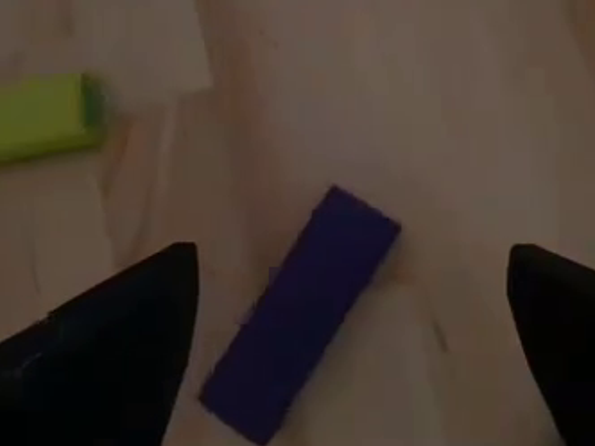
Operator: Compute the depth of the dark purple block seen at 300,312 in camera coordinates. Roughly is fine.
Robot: 17 cm
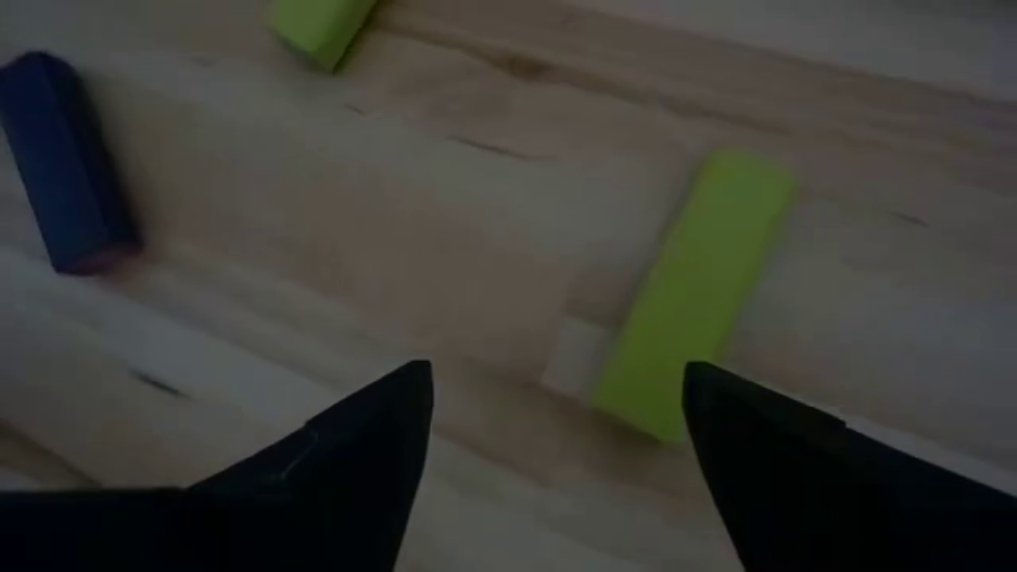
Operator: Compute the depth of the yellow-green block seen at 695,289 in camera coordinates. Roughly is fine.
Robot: 13 cm
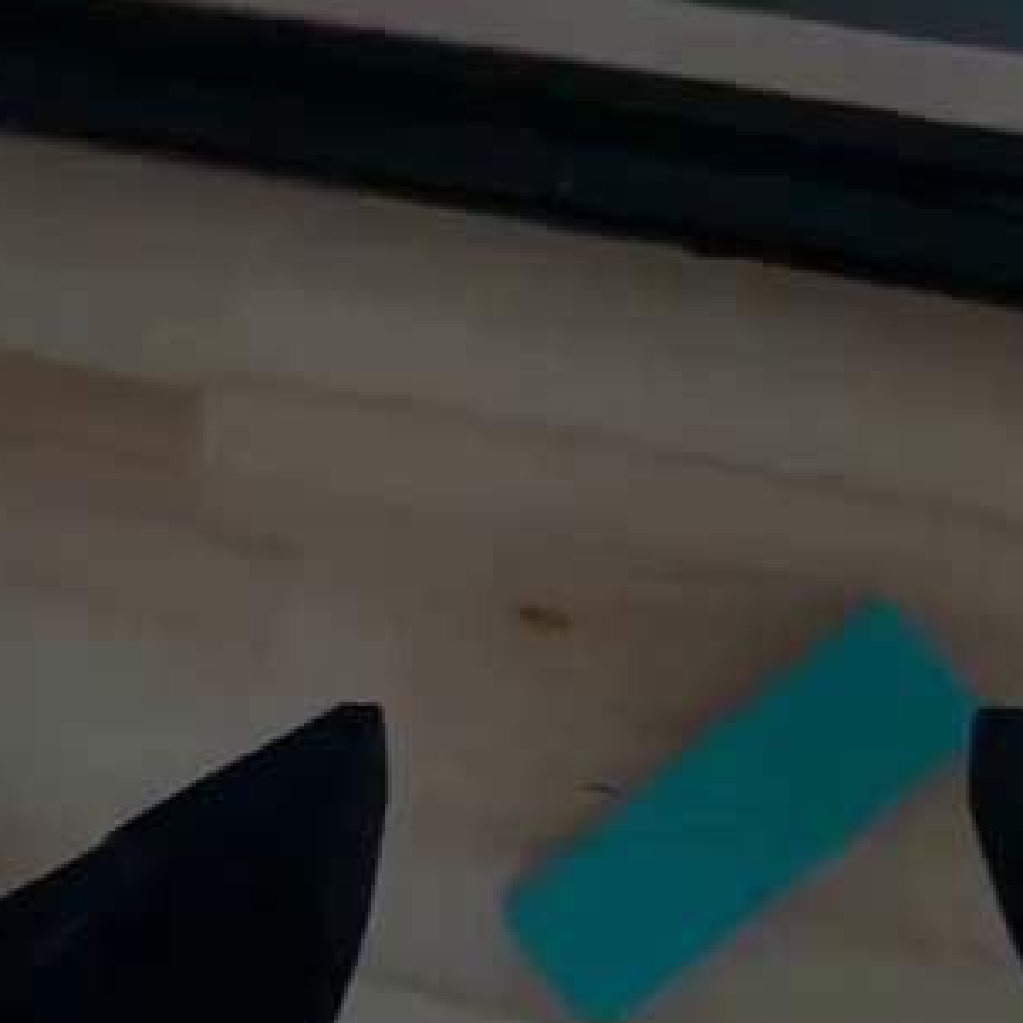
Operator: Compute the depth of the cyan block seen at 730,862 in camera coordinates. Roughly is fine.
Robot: 16 cm
